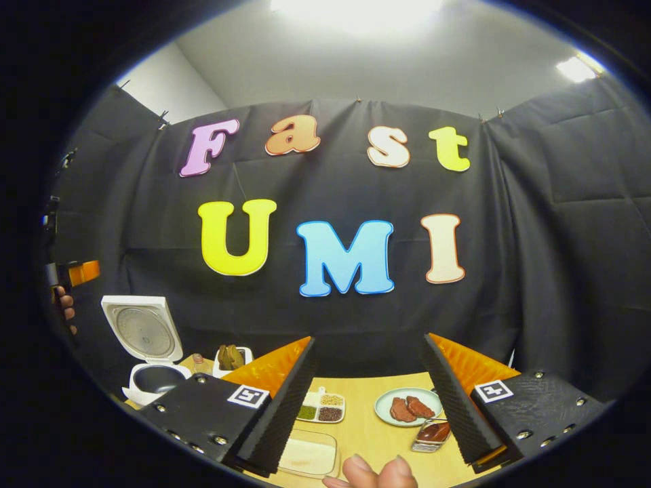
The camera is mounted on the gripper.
I'm checking: the surface at [264, 335] further than 1000 millimetres from the camera?
a. No b. Yes
a. No

Give the depth of the chopstick holder @ [232, 360] relative to the camera.
a. 1192 millimetres b. 764 millimetres c. 1861 millimetres d. 489 millimetres
d. 489 millimetres

Please report the distance between the lens and the surface at [499, 270].
a. 344 millimetres b. 1379 millimetres c. 689 millimetres
c. 689 millimetres

Based on this photo, what's the distance between the chopstick holder @ [232, 360] and the surface at [545, 249]?
a. 596 millimetres b. 1132 millimetres
b. 1132 millimetres

From the camera, how far is the surface at [545, 249]?
a. 1080 millimetres b. 500 millimetres c. 735 millimetres d. 1586 millimetres
b. 500 millimetres

Can you measure the surface at [499, 270] to the surface at [392, 104]?
a. 1510 millimetres b. 1022 millimetres
b. 1022 millimetres

how far apart the surface at [264, 335] and the surface at [508, 215]
a. 1144 millimetres b. 789 millimetres c. 1659 millimetres d. 2406 millimetres
a. 1144 millimetres

Is the surface at [458, 128] or the surface at [508, 215] the nearer one?
a. the surface at [508, 215] b. the surface at [458, 128]
a. the surface at [508, 215]

